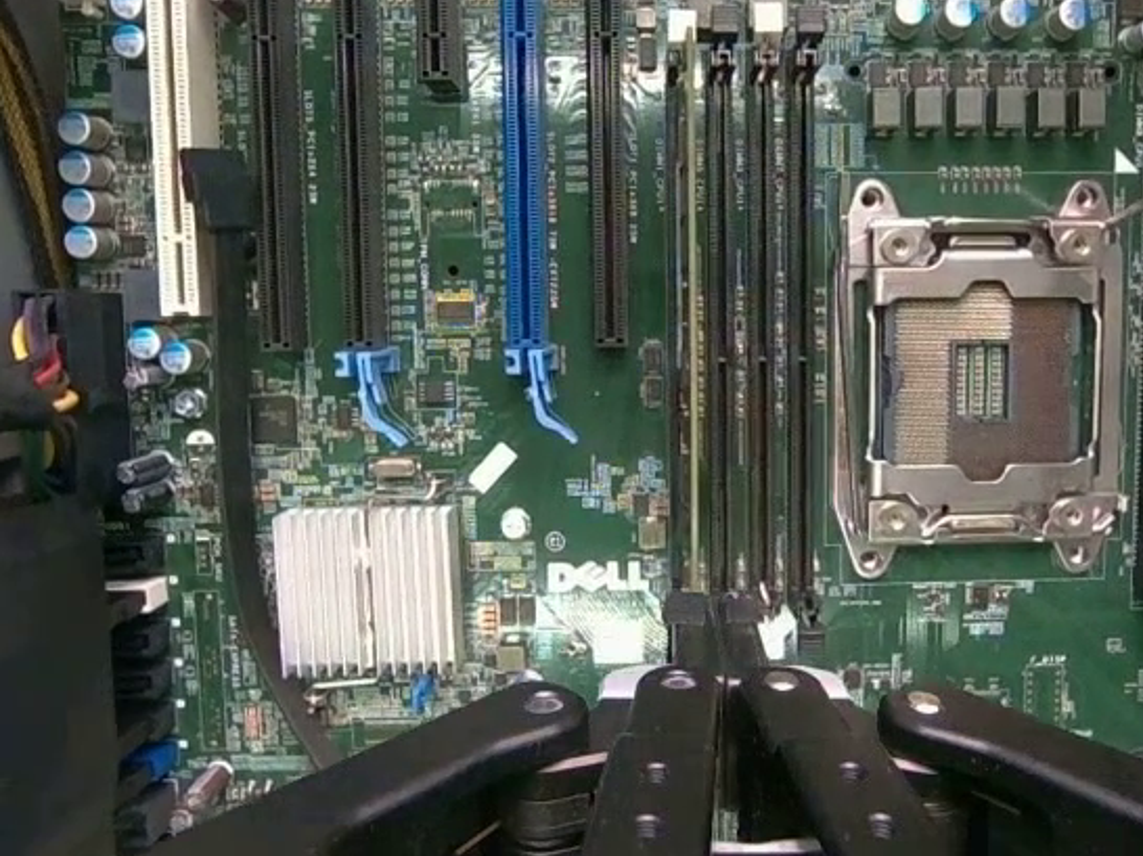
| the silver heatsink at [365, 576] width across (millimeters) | 45 |
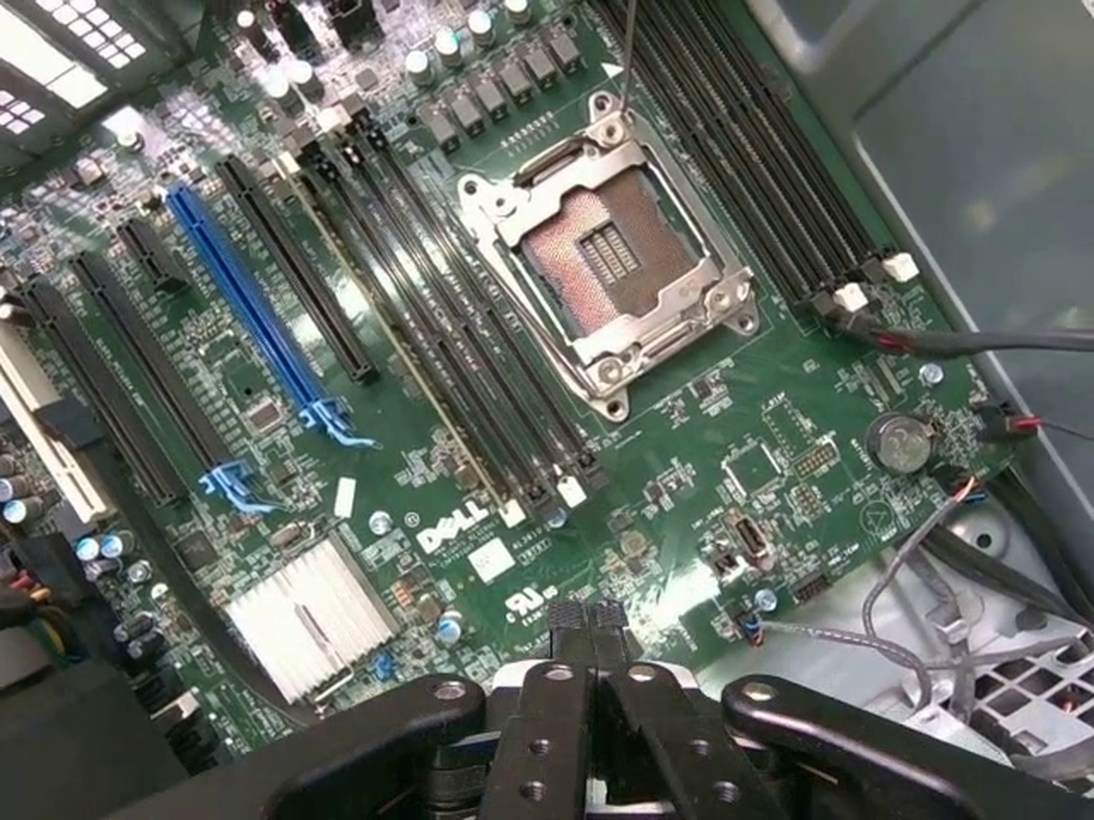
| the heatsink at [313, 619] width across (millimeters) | 45 |
